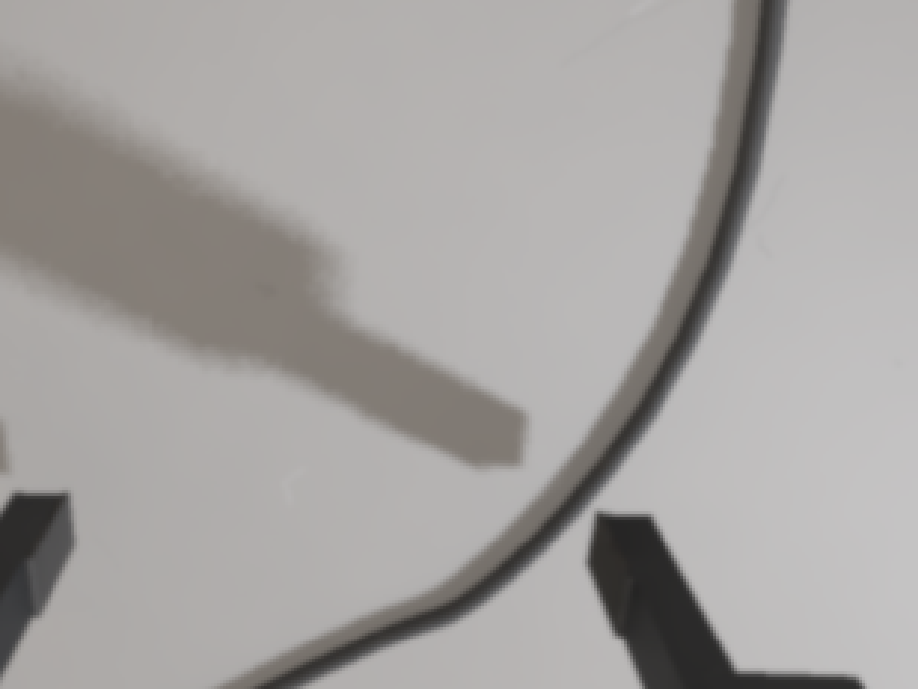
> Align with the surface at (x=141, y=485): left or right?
left
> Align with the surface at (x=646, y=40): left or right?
right
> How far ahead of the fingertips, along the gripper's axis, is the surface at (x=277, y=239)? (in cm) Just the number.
1.0
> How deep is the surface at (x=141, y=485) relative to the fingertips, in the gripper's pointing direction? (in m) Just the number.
0.009
